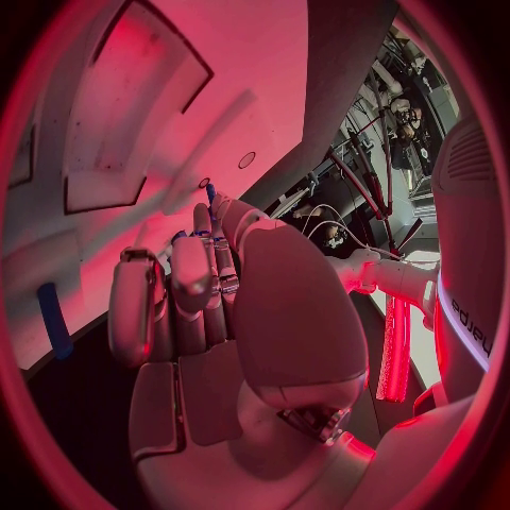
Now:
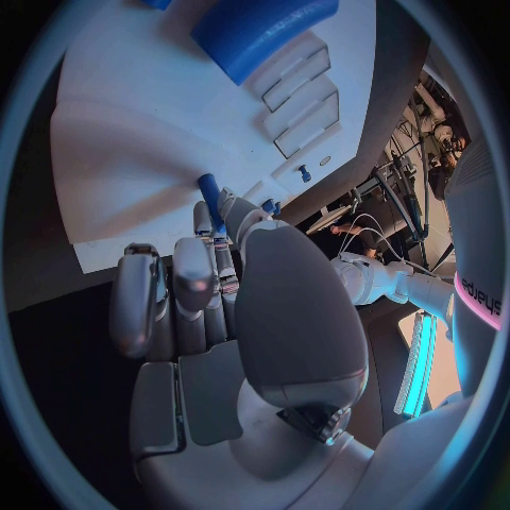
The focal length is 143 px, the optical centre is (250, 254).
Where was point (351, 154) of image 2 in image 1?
[297, 140]
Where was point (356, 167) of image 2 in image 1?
[307, 151]
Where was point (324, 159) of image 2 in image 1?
[246, 156]
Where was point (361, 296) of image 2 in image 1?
hidden
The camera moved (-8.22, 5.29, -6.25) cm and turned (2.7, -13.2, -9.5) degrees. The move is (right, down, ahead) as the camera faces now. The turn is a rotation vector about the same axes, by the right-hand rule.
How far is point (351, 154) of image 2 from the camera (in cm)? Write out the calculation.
In image 1: (297, 140)
Lens distortion: too large to triangulate
Depth ≈ 23.0 cm
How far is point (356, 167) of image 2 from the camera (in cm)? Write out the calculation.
In image 1: (307, 151)
Lens distortion: too large to triangulate
Depth ≈ 31.6 cm
